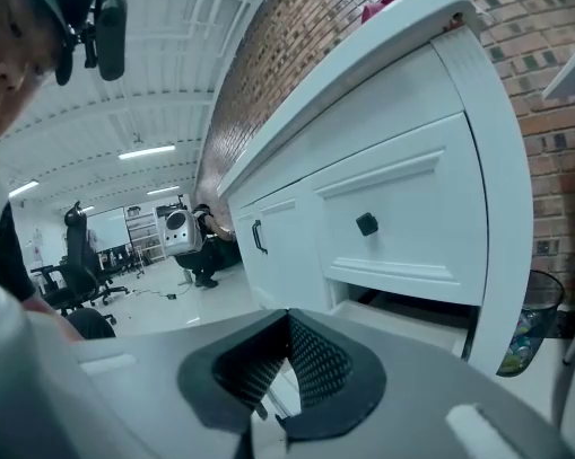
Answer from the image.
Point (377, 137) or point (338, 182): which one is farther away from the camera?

Point (338, 182)

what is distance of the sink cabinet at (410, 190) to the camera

Around 180 mm

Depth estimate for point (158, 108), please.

Around 2238 mm

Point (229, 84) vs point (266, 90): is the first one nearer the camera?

No

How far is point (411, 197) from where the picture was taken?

Around 182 mm

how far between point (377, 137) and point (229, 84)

Around 2279 mm

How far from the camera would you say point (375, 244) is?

Around 245 mm

